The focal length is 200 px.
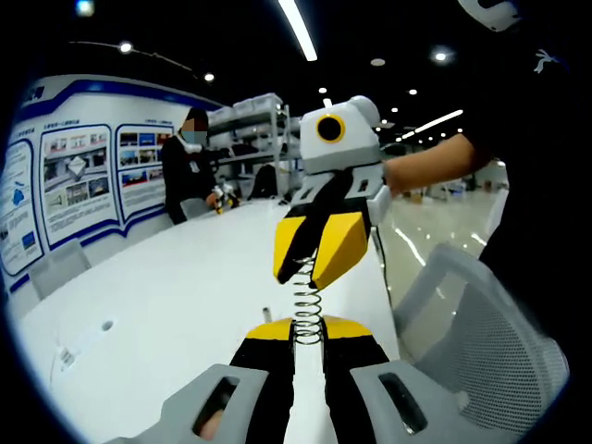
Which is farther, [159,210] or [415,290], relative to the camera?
[159,210]

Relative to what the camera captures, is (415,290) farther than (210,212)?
No

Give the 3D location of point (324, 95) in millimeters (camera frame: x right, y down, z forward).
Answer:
(504, -2956, 3687)

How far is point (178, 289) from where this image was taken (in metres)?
0.435

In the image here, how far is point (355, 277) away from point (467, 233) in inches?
128.56

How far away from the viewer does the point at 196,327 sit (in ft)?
1.009

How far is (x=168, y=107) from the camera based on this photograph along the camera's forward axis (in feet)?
6.067

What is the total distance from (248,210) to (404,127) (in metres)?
5.581

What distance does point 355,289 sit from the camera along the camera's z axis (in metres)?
0.418

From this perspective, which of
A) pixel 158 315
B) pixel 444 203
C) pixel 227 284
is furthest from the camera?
pixel 444 203

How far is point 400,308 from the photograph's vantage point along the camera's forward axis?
1.054 feet

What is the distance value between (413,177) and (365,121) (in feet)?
0.413

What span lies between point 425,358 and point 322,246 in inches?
10.63

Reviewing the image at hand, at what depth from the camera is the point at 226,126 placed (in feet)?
8.071

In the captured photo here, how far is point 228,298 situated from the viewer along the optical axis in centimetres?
40.9

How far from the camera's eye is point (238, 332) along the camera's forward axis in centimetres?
30.7

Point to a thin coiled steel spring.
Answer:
(307, 310)

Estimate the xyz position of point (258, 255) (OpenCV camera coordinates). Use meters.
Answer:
(-0.142, 0.095, 0.630)
